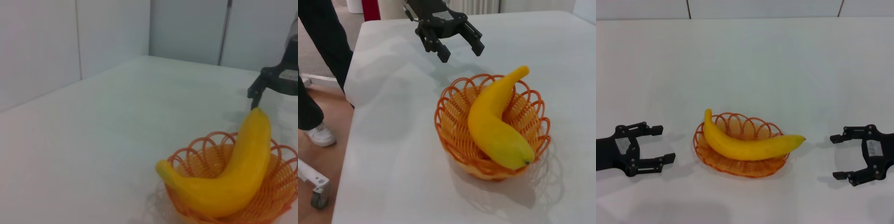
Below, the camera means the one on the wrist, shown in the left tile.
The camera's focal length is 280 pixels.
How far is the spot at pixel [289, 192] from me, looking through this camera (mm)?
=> 290 mm.
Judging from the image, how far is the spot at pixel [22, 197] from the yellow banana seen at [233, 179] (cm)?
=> 22 cm.
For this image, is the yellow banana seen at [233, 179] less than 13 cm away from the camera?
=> Nope.
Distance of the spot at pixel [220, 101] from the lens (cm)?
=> 59 cm.
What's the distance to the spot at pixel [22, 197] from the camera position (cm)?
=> 31 cm.
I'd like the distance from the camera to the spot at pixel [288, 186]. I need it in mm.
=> 309 mm.
